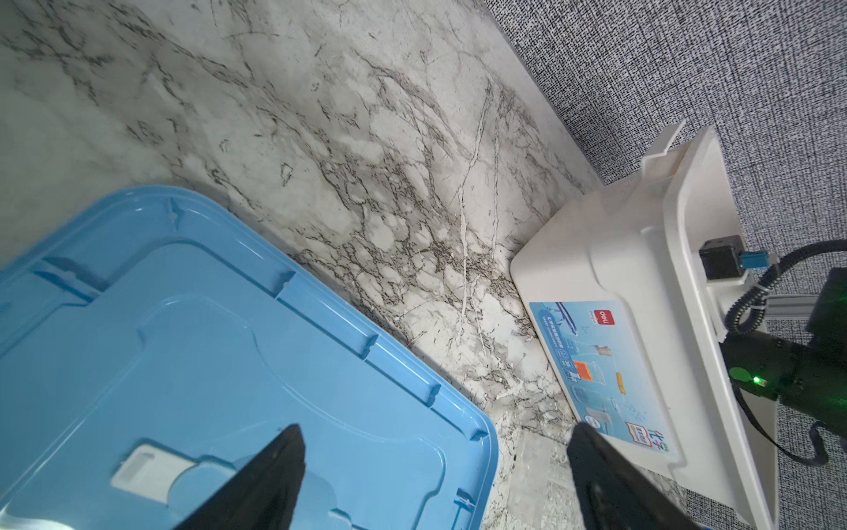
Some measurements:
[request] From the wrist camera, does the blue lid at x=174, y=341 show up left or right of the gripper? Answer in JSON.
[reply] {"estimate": "left"}
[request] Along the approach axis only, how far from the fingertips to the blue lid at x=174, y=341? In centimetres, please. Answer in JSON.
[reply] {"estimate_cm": 7.1}
